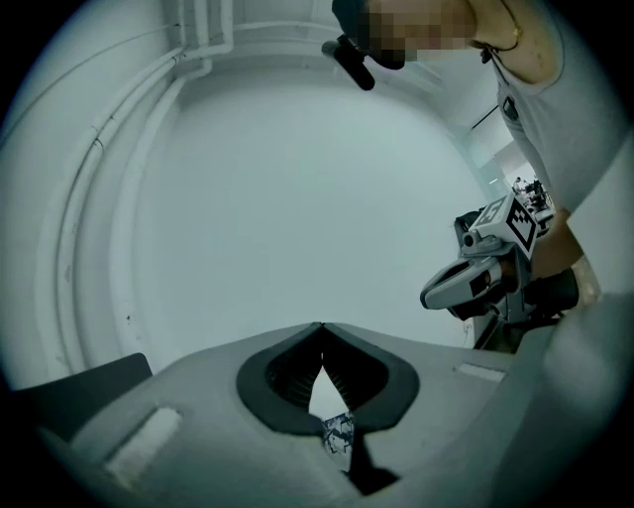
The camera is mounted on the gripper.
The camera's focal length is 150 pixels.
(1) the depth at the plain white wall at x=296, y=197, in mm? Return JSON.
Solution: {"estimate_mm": 651}
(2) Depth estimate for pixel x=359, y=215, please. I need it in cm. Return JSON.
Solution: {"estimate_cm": 70.1}
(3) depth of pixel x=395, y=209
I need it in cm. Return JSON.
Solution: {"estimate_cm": 76.7}
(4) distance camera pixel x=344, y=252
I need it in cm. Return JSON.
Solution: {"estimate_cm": 64.1}
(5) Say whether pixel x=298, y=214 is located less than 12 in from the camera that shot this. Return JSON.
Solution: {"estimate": false}
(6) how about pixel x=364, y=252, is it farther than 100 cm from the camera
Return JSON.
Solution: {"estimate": false}
